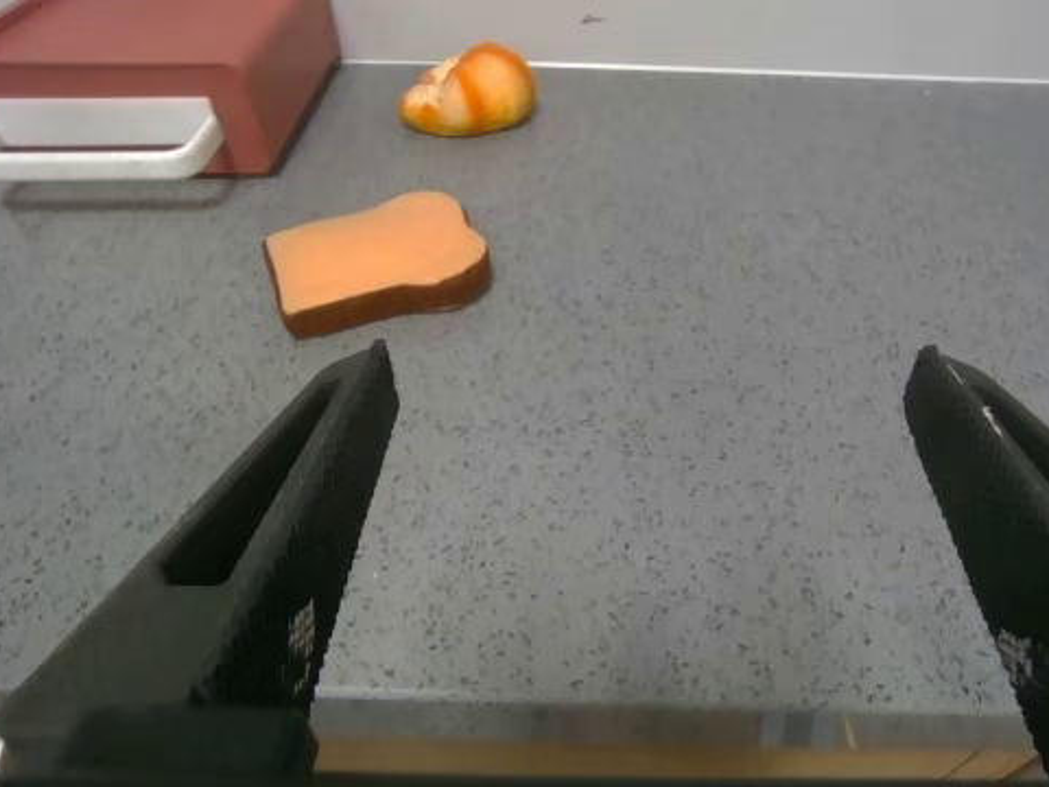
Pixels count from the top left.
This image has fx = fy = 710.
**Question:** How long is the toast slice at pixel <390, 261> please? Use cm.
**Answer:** Looks like 11.4 centimetres.

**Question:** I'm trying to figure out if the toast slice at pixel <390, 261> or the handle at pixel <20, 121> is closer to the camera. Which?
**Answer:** That would be the toast slice.

